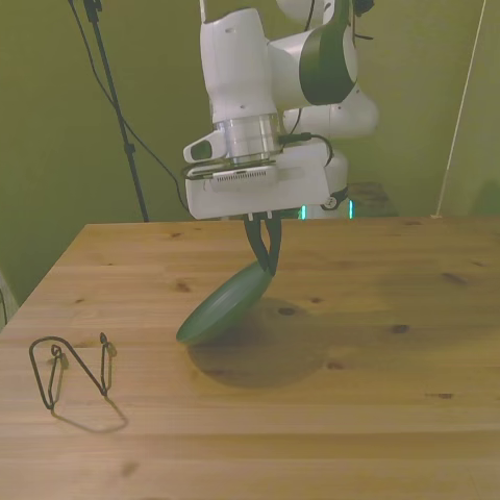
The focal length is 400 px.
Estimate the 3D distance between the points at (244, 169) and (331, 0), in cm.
27.3
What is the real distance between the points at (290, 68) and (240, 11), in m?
0.091
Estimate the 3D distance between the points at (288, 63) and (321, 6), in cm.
18.2
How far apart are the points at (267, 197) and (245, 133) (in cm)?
9.0
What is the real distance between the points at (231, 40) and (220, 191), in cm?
18.6
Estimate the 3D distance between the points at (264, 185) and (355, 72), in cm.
19.0
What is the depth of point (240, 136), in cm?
50.2
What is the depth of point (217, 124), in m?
0.514
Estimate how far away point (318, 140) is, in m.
0.526
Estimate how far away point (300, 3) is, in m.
0.654
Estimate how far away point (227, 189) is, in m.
0.553
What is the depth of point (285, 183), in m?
0.536
